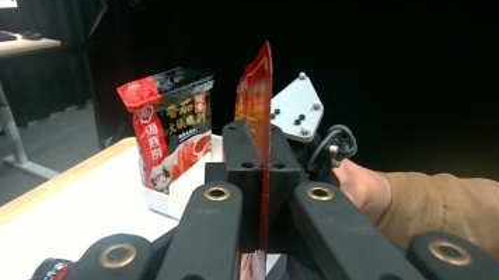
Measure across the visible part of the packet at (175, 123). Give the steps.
Real span ≈ 15.9 cm
Edges: (162, 73), (188, 169)
Span in pixels = √((188 − 162)² + (169 − 73)²) = 99 px
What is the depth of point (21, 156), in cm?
169.7
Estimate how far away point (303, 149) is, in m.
0.233
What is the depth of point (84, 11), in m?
1.434
